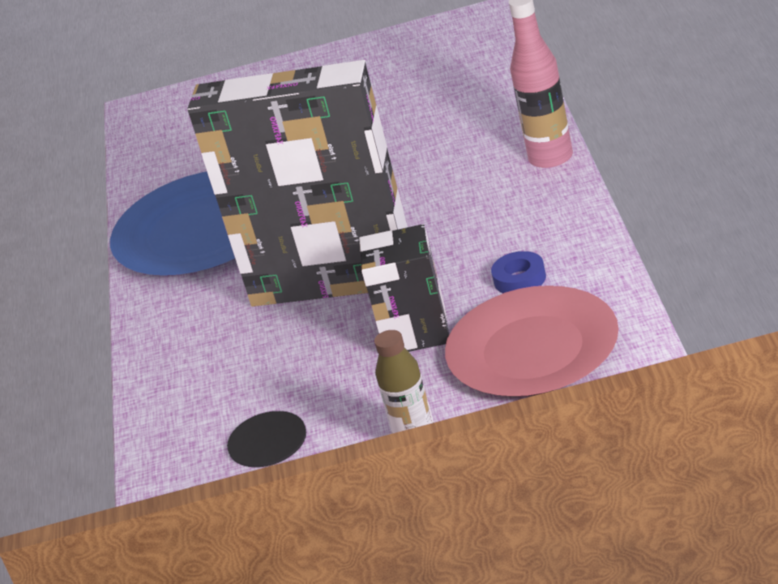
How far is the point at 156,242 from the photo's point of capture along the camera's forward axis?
94.78 inches

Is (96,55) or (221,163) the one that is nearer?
(221,163)

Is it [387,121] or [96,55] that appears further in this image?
[96,55]

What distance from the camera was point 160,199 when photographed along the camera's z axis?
2481 mm

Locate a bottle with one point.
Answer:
(538,92)

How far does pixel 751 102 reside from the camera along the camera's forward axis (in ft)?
11.735

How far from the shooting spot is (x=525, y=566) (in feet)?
5.180

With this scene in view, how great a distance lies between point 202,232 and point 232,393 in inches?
14.21

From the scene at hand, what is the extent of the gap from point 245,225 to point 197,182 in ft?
1.136

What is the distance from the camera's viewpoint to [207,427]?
206.8 centimetres

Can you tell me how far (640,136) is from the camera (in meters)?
3.564

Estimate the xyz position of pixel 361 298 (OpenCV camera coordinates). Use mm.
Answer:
(-34, 7, 2209)

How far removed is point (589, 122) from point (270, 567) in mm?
2247

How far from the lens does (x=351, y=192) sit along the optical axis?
2.127 m

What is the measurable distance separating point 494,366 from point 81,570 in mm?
667

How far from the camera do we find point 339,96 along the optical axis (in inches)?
80.68

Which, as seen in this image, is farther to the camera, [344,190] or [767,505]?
[344,190]

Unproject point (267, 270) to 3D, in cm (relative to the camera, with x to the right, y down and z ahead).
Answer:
(-15.0, -2.6, 220.8)
